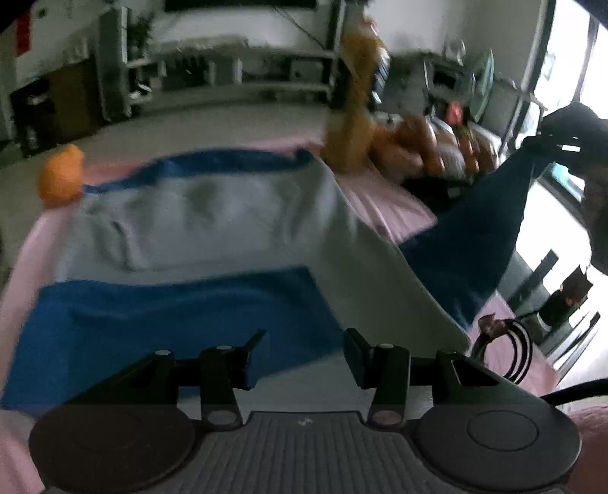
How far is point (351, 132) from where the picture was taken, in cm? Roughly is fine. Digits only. 43
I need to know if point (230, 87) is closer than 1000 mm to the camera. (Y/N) N.
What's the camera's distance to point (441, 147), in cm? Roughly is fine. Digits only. 47
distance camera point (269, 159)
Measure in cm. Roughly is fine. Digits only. 48
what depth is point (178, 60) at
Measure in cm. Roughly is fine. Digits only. 152
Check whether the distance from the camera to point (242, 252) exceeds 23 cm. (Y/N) Y.
